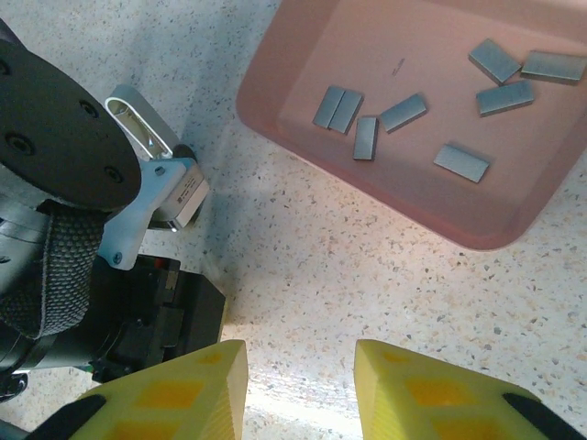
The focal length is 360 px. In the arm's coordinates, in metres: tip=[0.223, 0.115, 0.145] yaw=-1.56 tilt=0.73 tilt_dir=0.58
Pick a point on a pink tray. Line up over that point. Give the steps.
Pink tray: at (386, 49)
Where the gripper would land: (398, 308)
Error right in the picture: about 0.002 m
Error up in the picture: about 0.164 m
Picture right, in the arm's axes = (cos(yaw), sin(yaw)) = (cos(-1.56), sin(-1.56)) = (0.011, -1.000)
Picture up, in the arm's axes = (-sin(yaw), cos(yaw)) = (1.000, 0.011)
Move = error right * picture right + error up * picture up = 0.002 * (0.011, -1.000) + 0.164 * (1.000, 0.011) = (0.164, 0.000) m
Target = tip + move = (0.223, 0.115) + (0.164, 0.000) = (0.387, 0.115) m
Length of the move = sqrt(0.164^2 + 0.000^2) = 0.164 m
Lined up before moving (within 0.02 m)? 0.164 >= 0.02, so no
